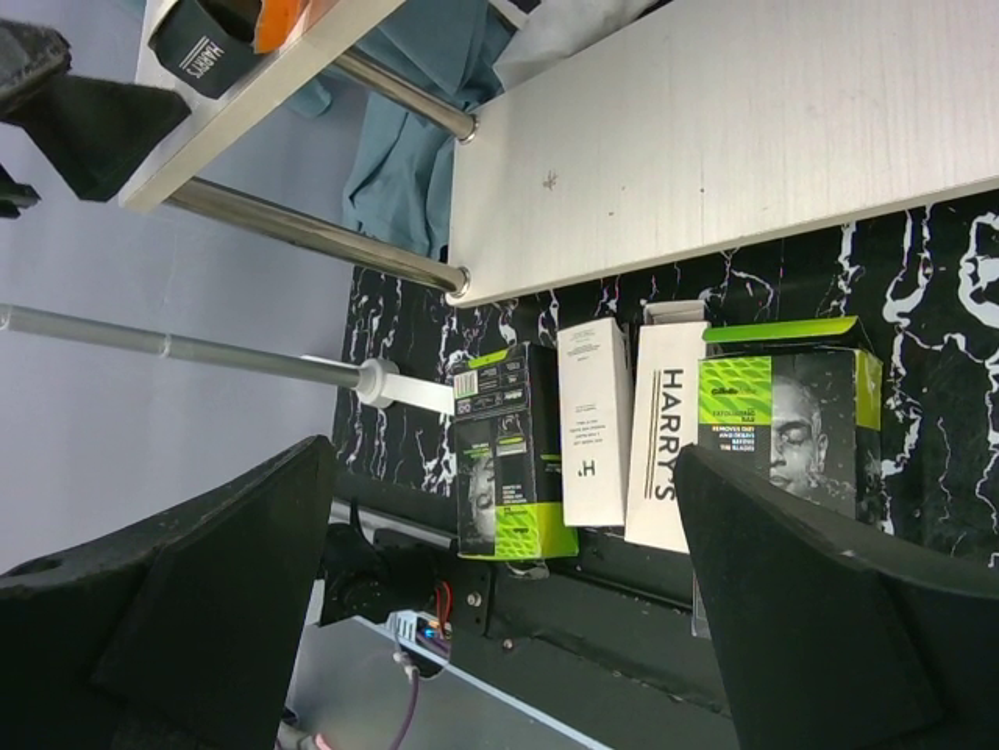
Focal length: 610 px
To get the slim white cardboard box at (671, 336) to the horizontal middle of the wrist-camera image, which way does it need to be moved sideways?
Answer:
left
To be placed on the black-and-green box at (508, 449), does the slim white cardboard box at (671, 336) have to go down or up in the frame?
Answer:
down
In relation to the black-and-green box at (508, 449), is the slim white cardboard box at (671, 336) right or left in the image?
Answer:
right
